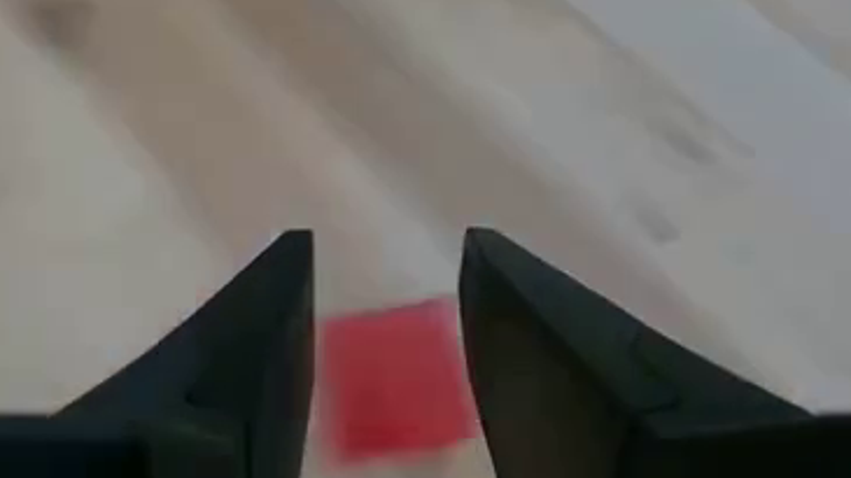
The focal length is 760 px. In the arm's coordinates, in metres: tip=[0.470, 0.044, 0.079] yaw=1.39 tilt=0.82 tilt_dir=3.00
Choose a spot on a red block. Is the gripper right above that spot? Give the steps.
Red block: pixel (392, 376)
Where the gripper would land: (375, 360)
Error right in the picture ≈ 0.004 m
Error up in the picture ≈ -0.004 m
Picture right, in the arm's axes = (cos(yaw), sin(yaw)) = (cos(1.39), sin(1.39)) = (0.180, 0.984)
Picture up, in the arm's axes = (-sin(yaw), cos(yaw)) = (-0.984, 0.180)
Move = error right × picture right + error up × picture up = 0.004 × (0.180, 0.984) + (-0.004) × (-0.984, 0.180) = (0.005, 0.003) m
New position = tip + move = (0.470, 0.044) + (0.005, 0.003) = (0.475, 0.047) m
Length of the move = √(0.005² + 0.003²) = 0.006 m
Lined up (within 0.02 m)? 0.006 < 0.02, so yes
